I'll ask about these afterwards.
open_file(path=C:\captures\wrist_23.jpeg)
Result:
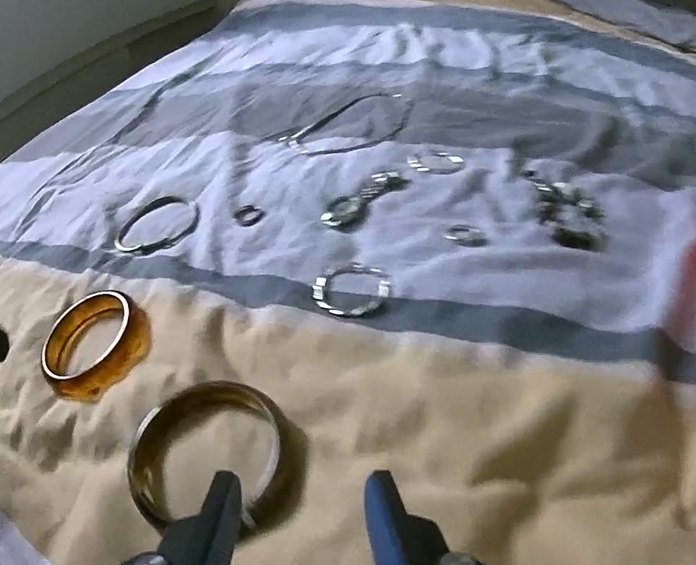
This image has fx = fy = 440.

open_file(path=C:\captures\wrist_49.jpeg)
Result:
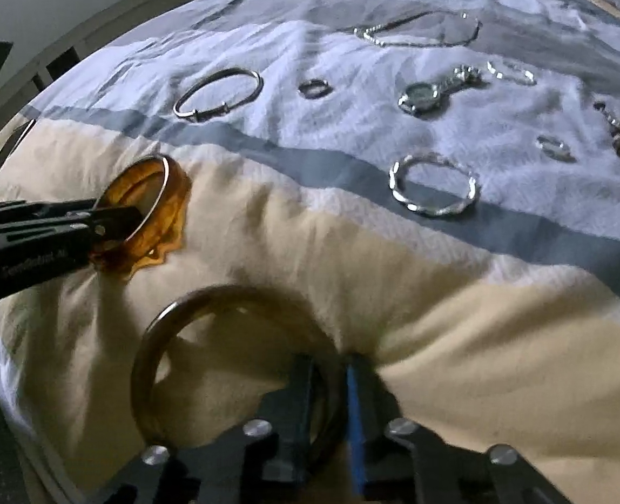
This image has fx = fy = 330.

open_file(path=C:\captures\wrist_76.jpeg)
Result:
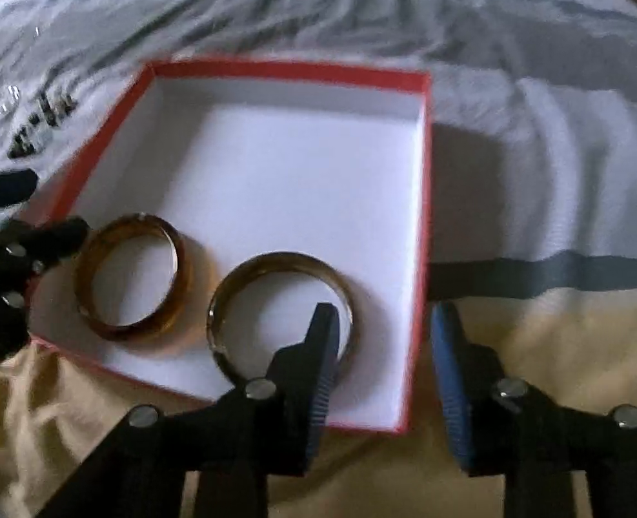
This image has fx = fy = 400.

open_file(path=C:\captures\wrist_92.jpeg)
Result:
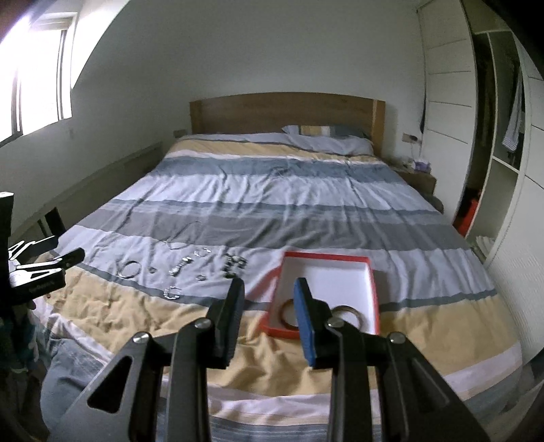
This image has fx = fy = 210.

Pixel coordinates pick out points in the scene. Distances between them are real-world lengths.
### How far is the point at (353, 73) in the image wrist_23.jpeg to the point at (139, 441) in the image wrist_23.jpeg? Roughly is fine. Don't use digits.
Five hundred thirteen millimetres

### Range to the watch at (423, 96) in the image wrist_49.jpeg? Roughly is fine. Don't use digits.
One hundred seventy-three millimetres

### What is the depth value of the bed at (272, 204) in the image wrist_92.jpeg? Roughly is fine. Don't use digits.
Seven hundred sixty-seven millimetres

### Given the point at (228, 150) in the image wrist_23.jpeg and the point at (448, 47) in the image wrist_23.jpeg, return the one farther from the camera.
The point at (448, 47) in the image wrist_23.jpeg

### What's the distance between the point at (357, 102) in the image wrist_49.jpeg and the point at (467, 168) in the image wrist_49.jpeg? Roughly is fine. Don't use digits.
Seventy-nine millimetres

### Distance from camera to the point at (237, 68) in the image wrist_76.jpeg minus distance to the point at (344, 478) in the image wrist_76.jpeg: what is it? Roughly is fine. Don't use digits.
Eighty-nine millimetres

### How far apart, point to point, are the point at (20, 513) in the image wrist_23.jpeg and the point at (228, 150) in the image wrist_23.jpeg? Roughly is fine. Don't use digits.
Three hundred thirty-nine millimetres

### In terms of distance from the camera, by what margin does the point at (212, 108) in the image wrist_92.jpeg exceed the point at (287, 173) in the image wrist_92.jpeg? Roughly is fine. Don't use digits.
Six hundred nineteen millimetres

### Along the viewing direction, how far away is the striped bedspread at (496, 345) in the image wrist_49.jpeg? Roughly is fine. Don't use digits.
Eighty-seven millimetres

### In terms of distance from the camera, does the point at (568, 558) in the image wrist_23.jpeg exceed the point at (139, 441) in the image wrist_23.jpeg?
Nope

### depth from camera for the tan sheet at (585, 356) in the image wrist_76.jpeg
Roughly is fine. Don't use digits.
One hundred sixty-three millimetres

